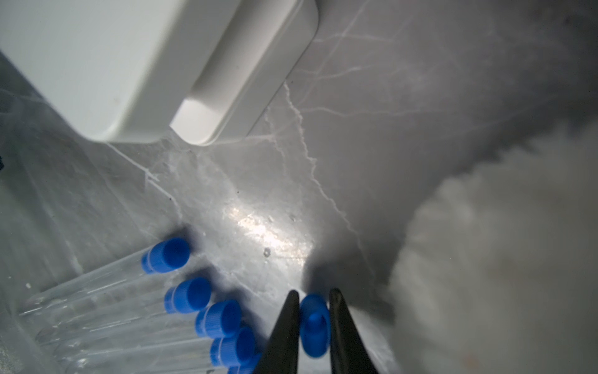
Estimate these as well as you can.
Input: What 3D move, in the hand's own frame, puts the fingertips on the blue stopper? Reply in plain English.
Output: The three-part move needed to put the fingertips on the blue stopper is 0.2 centimetres right, 0.8 centimetres down and 0.6 centimetres back.
